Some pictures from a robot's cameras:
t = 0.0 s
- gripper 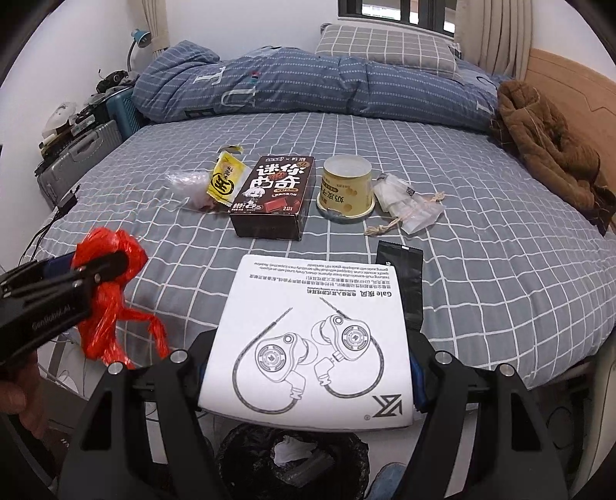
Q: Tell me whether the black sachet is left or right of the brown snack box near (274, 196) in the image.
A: Right.
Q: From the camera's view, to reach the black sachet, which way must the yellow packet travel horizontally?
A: Right.
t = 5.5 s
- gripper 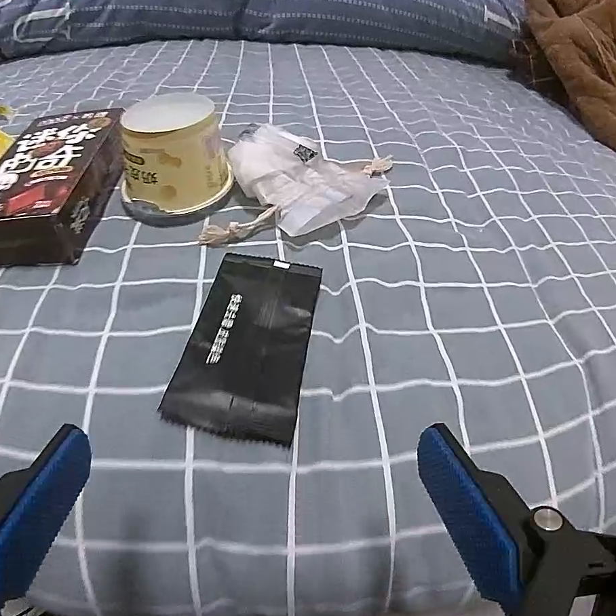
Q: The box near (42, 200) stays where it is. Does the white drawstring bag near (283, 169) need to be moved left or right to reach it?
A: Left.
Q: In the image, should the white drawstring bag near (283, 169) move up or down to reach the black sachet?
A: Down.
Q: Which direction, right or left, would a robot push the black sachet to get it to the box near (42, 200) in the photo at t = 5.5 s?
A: Left.
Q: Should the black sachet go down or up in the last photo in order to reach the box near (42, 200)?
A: Up.
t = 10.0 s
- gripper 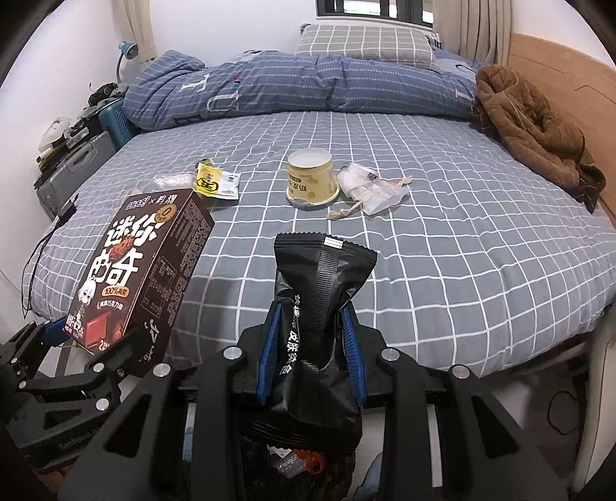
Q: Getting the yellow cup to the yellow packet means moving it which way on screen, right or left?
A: Left.
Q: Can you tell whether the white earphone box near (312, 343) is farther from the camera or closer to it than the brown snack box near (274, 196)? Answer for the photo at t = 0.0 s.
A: Closer.
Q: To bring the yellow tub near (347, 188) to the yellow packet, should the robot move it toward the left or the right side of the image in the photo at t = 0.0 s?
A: Left.
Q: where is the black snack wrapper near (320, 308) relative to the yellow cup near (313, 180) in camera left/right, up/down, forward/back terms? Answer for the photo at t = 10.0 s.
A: 0.2 inches to the right / 5.0 inches down / 8.6 inches back.
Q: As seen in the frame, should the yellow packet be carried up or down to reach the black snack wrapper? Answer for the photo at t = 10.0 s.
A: Down.
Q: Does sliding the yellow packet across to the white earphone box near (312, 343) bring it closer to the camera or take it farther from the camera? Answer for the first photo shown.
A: Closer.
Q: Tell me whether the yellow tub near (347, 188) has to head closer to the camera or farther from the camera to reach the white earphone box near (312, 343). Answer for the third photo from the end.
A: Closer.
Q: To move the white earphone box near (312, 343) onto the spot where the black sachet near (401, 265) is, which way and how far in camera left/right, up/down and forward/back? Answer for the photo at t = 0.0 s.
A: 4.0 inches to the right / 0.5 inches up / 7.4 inches forward.
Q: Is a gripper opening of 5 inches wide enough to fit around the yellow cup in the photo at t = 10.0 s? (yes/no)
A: Yes.
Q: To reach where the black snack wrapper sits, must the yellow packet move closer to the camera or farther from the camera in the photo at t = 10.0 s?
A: Closer.
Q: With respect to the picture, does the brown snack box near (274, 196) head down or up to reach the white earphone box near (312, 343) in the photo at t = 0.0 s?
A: Down.
